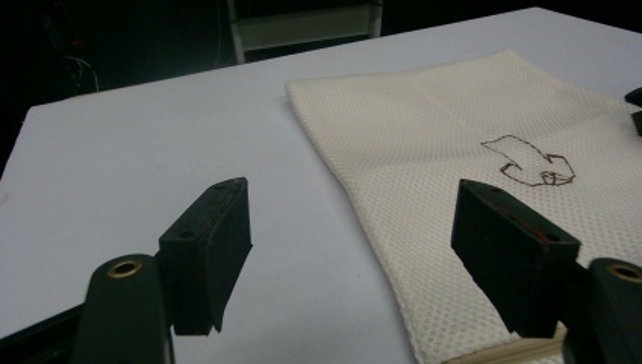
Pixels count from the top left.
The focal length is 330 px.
Work out how far pixel (277, 93) is from the camera's viewpoint. Answer in m.
Roughly 0.368 m.
what depth is pixel (274, 220) at
Answer in m.
0.226 m or so.
For the log: distance between pixel (18, 109) and pixel (5, 231) in m?
Just about 1.110 m.
Between pixel (5, 231) and pixel (28, 91), what's closest to the camera?
It looks like pixel (5, 231) is nearer.
Has pixel (239, 299) got more than 0.3 m of space between it and the camera? Reply YES or NO.
NO
